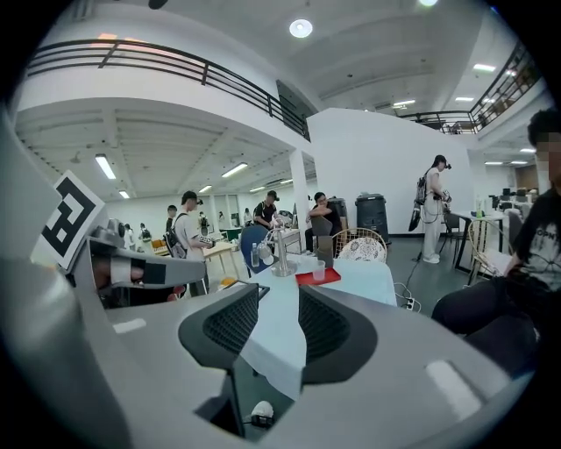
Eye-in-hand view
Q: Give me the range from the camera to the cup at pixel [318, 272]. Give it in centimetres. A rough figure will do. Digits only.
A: 55
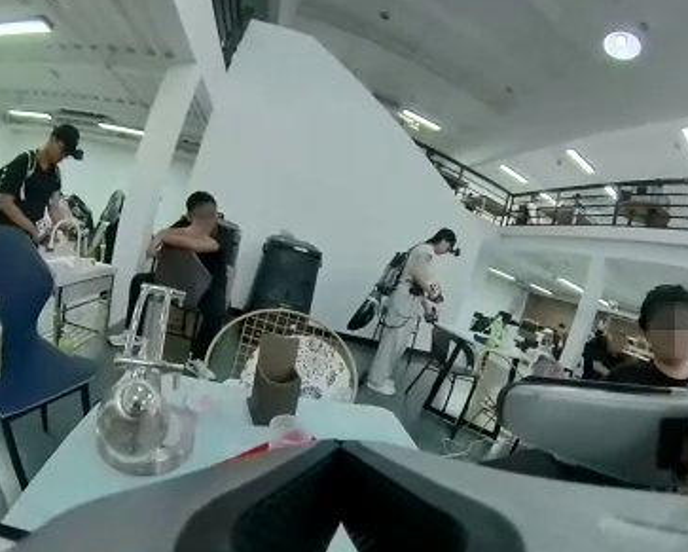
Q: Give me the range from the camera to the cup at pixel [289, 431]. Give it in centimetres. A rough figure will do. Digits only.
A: 40
